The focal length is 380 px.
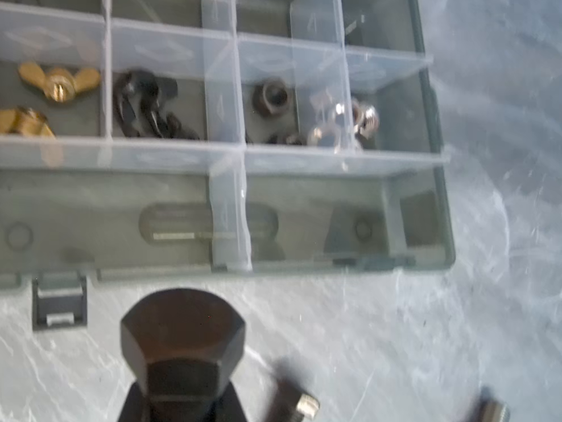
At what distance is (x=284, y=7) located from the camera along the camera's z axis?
30.0 cm

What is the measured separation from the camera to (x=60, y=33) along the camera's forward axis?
0.18m

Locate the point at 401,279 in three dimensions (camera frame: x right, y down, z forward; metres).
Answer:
(0.086, 0.047, 0.328)

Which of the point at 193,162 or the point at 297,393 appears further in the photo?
the point at 297,393

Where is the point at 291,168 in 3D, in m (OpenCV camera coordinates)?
(0.004, -0.028, 0.267)

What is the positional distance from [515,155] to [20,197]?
0.41 m

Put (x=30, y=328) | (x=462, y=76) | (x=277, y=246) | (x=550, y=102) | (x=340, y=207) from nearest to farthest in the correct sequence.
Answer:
1. (x=30, y=328)
2. (x=277, y=246)
3. (x=340, y=207)
4. (x=462, y=76)
5. (x=550, y=102)

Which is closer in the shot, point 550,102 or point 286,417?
point 286,417

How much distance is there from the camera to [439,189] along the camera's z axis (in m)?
0.29

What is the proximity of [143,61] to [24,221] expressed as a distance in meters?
0.12

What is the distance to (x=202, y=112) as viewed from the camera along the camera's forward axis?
0.853 feet

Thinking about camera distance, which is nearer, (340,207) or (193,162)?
(193,162)

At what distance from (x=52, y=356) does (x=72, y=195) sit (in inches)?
3.47

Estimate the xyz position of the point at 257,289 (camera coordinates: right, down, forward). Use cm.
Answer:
(-1.9, 4.9, 26.8)

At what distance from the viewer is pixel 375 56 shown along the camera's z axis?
266 millimetres

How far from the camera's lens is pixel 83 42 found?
0.19 meters

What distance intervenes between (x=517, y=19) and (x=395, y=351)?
1.093 ft

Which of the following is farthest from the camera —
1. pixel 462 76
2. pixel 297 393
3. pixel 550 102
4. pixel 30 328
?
pixel 550 102

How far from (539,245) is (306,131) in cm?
24.5

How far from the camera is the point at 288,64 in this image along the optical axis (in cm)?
25.9

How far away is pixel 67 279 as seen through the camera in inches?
6.67

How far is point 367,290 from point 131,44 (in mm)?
231

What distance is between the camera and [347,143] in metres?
0.25
